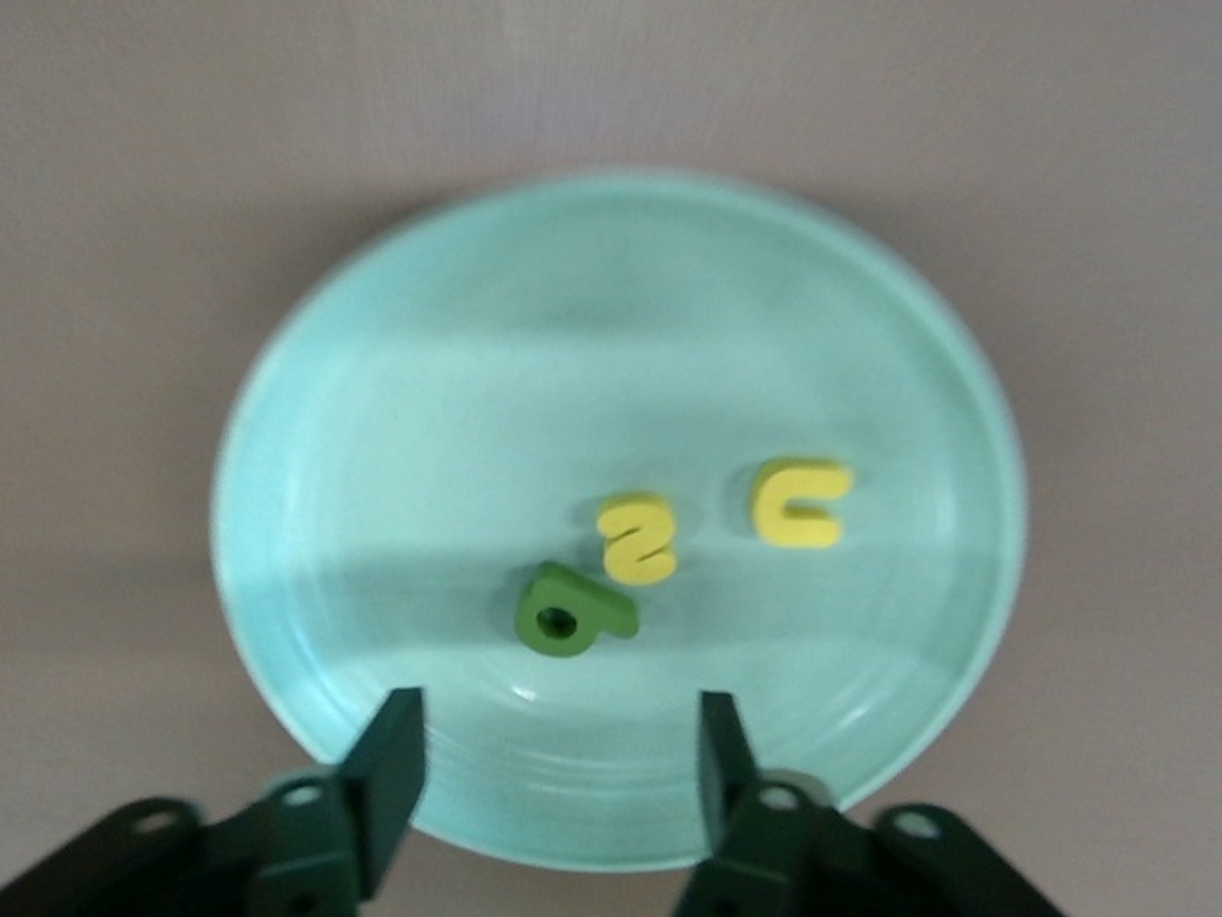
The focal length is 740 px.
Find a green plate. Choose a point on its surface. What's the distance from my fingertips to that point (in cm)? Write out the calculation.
Where the fingertips would meet: pixel (567, 730), depth ≈ 16.4 cm
Green plate: pixel (382, 402), depth ≈ 18.8 cm
Forward = object depth - fingertip depth = 18.8 - 16.4 = 2.4 cm
Right of the fingertips ≈ -4.9 cm
Down from the fingertips ≈ -7.5 cm
Total distance = sqrt(forward^2 + right^2 + down^2) = sqrt(2.4^2 + (-4.9)^2 + (-7.5)^2) = 9.3 cm
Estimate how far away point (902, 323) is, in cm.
17.3
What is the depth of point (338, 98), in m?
0.165
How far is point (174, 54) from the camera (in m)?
0.161
